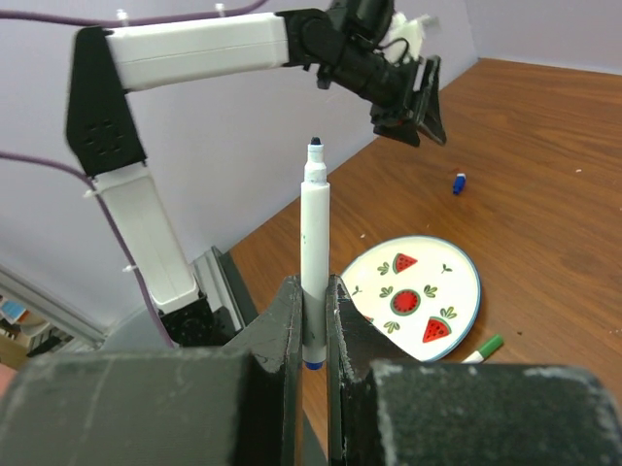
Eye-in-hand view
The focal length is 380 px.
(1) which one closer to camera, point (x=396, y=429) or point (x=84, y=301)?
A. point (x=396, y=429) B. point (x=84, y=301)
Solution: A.
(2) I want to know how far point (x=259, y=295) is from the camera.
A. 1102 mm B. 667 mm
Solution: B.
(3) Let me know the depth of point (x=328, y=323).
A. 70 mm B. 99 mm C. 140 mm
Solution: B.
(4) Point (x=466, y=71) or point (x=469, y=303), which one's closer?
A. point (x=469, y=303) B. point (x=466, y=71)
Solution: A.
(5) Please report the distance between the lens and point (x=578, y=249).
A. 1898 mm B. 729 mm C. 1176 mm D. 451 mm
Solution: D.
